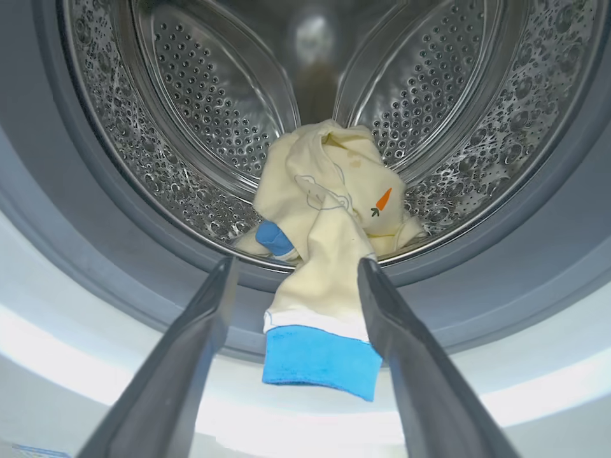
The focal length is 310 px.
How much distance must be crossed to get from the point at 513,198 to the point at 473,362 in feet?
0.37

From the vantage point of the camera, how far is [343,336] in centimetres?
18.1

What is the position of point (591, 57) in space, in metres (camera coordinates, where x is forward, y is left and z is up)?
(0.168, -0.162, 0.097)

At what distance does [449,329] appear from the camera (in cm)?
18.4

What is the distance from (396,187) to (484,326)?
0.17 metres

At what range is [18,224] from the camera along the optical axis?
0.463 ft

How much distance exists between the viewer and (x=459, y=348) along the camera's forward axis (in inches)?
7.53

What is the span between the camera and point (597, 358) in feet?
0.64

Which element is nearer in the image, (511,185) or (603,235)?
(603,235)

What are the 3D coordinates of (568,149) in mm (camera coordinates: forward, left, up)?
(183, -157, 48)

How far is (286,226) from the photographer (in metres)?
0.29

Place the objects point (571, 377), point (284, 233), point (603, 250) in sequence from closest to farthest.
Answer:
point (603, 250), point (571, 377), point (284, 233)

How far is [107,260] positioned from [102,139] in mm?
84

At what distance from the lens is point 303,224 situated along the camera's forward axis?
0.29m

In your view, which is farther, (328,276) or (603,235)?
(328,276)

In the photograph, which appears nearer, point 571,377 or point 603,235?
point 603,235

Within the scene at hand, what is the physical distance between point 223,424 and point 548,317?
224mm

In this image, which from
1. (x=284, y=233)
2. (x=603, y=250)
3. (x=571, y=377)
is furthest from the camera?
(x=284, y=233)

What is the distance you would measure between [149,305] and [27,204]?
7.6cm

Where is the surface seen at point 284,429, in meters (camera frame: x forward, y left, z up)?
(0.240, 0.016, -0.153)

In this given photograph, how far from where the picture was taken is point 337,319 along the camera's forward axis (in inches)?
7.28

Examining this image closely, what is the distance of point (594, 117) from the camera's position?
167 mm

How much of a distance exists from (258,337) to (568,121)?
22.9cm
